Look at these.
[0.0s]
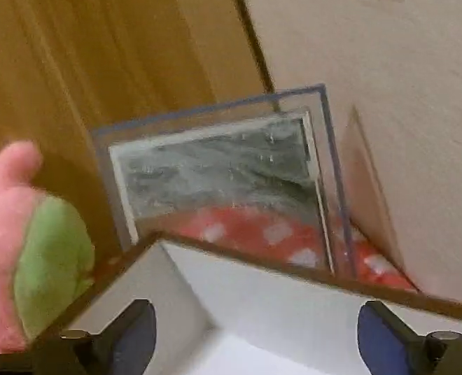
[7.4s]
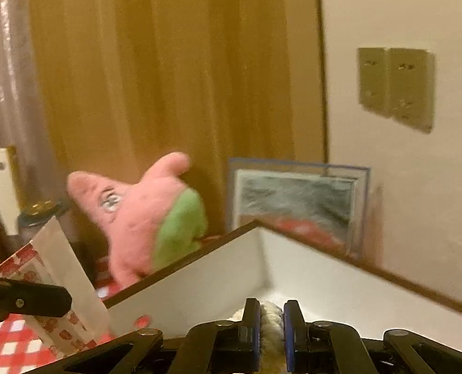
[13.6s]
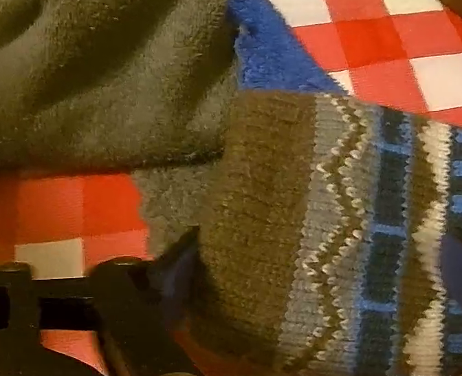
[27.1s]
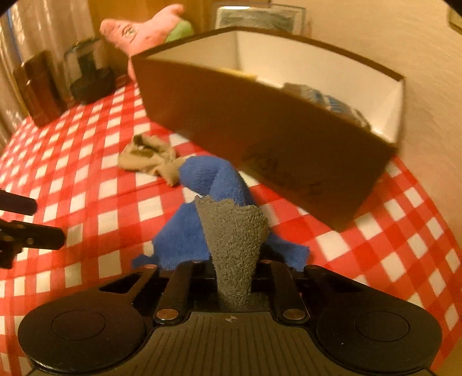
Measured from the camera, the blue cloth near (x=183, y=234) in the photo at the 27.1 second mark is 16 centimeters away.
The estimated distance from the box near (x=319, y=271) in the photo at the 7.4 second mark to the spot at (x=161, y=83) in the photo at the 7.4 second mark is 39 centimeters.
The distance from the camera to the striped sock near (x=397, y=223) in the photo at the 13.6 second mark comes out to 15 centimeters.
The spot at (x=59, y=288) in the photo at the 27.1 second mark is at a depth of 17 centimeters.
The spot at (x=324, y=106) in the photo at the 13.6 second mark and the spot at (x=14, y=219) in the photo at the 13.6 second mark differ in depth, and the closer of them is the spot at (x=324, y=106) in the photo at the 13.6 second mark.
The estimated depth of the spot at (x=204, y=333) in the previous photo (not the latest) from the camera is 14 centimeters.
